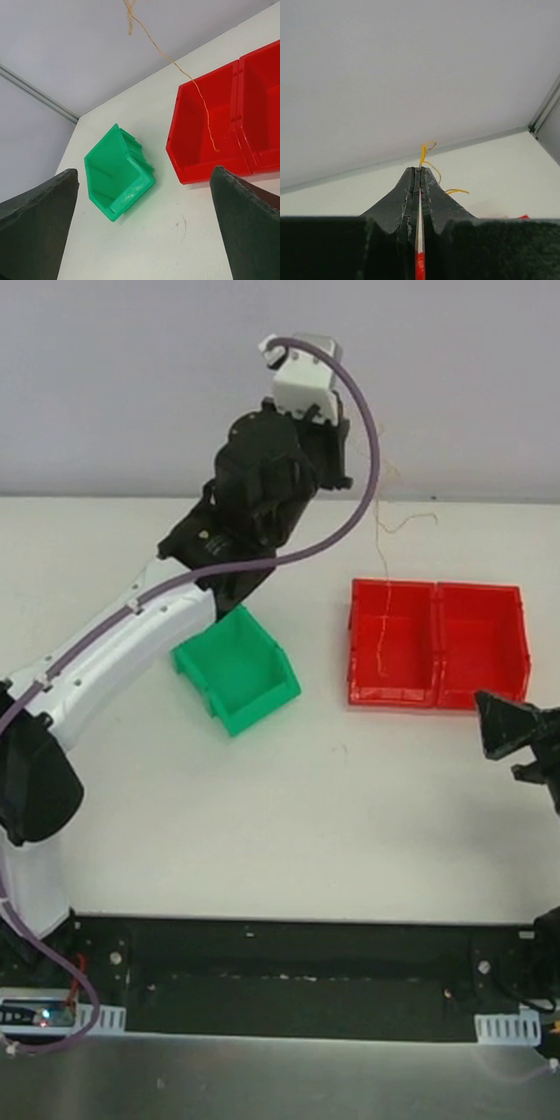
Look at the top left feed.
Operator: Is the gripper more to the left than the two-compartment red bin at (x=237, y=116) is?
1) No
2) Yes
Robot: 2)
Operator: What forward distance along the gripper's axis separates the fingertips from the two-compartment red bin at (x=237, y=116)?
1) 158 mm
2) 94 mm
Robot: 1)
